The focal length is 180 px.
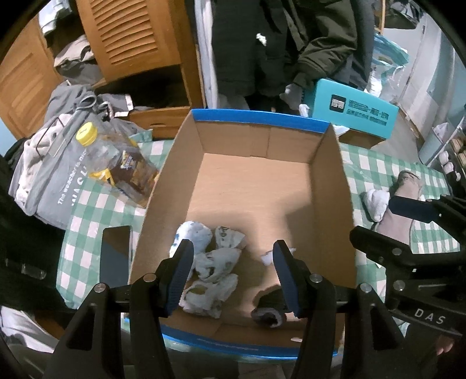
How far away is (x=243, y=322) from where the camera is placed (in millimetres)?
214

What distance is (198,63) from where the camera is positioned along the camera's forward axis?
21.29 inches

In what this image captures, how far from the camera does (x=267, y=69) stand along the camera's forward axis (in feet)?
1.410

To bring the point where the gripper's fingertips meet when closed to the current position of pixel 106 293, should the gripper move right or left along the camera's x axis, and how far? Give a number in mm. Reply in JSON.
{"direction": "left", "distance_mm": 58}

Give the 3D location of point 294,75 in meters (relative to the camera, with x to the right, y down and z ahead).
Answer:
(0.201, -0.390, 0.451)

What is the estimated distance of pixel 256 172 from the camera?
0.328m

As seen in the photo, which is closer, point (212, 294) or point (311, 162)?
point (212, 294)

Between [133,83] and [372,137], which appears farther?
[133,83]

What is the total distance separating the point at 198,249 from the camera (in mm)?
234

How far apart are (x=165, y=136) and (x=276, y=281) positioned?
84.2cm

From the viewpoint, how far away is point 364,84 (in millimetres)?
353

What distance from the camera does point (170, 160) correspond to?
22.7cm

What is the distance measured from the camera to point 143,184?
0.264m

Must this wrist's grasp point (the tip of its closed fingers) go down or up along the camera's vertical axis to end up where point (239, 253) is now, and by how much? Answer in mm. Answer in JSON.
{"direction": "down", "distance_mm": 45}

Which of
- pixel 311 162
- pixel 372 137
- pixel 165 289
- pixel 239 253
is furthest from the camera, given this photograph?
pixel 372 137

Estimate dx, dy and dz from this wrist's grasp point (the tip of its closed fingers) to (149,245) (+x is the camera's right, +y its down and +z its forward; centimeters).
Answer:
(-9.8, 2.3, 6.0)

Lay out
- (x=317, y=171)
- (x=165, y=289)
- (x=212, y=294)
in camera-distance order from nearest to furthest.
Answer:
(x=165, y=289) < (x=212, y=294) < (x=317, y=171)

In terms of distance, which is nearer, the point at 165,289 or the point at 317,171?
the point at 165,289

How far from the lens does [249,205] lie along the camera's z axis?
0.300m

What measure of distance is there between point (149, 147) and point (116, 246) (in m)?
0.229

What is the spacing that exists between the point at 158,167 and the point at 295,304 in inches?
14.04

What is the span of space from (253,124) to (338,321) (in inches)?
11.56

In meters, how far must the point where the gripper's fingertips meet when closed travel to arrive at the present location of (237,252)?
0.116

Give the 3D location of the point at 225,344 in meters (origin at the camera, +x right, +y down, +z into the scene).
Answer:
(-0.006, 0.142, 0.128)

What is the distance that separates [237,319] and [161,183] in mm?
218

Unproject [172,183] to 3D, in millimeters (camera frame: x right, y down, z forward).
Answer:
(-83, -18, 238)

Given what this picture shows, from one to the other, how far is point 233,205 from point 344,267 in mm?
202
